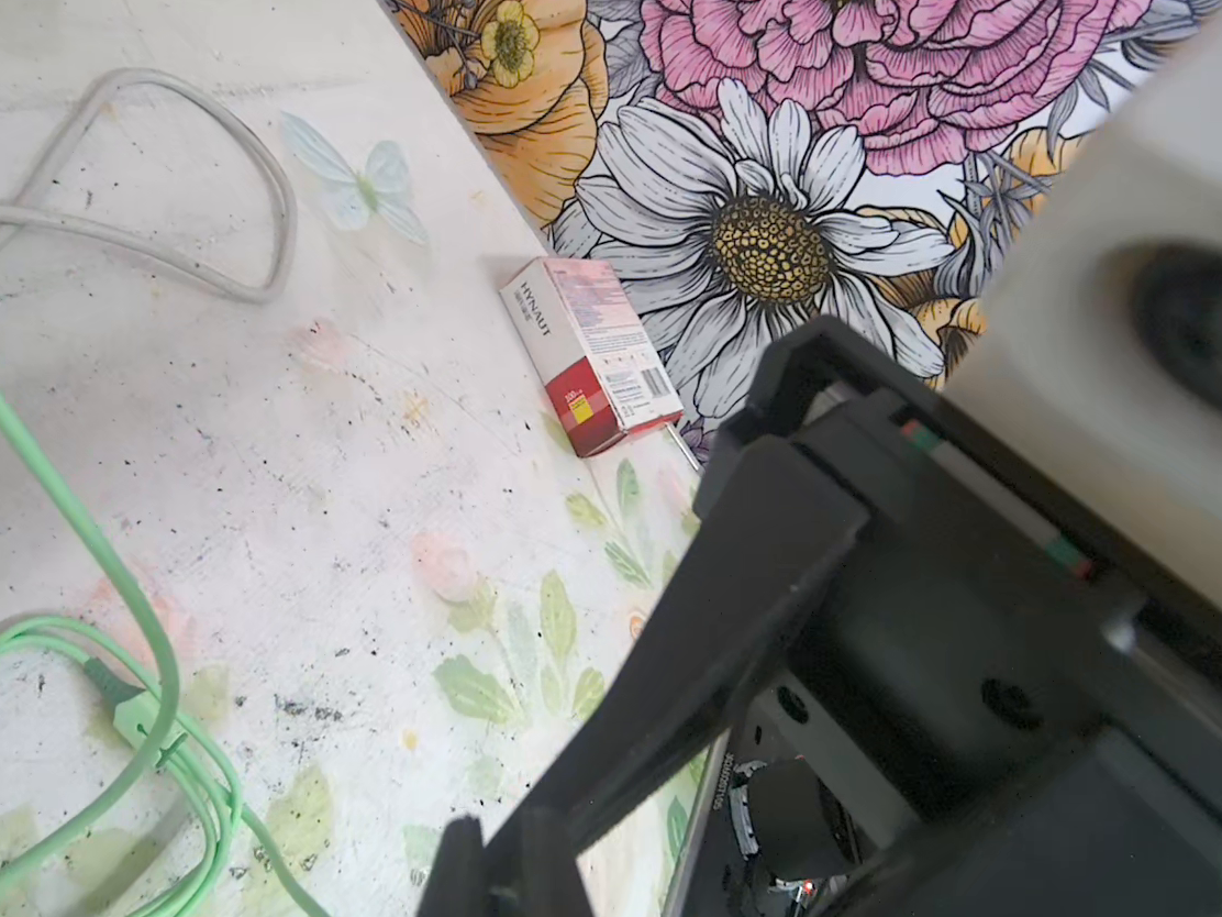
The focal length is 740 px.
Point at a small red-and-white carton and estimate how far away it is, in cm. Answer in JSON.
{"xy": [591, 355], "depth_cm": 51.8}
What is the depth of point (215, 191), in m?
0.396
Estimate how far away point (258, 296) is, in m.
0.377
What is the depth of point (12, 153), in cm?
32.3
